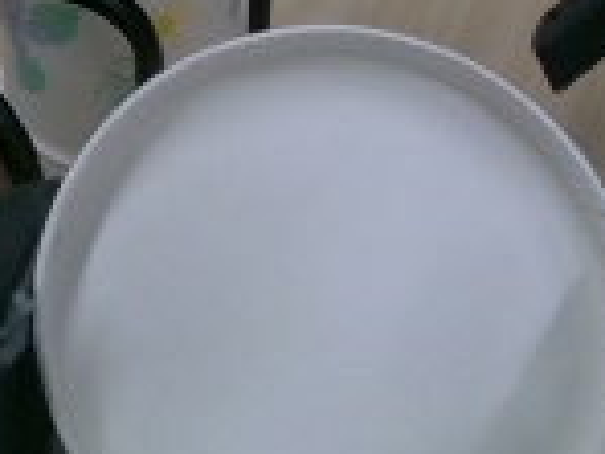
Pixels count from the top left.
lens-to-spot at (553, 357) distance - 8.3 cm
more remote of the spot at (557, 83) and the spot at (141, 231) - the spot at (557, 83)
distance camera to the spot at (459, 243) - 8.6 cm
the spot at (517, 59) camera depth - 35.5 cm
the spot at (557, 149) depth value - 8.7 cm
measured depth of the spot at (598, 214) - 8.6 cm
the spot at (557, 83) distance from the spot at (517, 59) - 8.3 cm
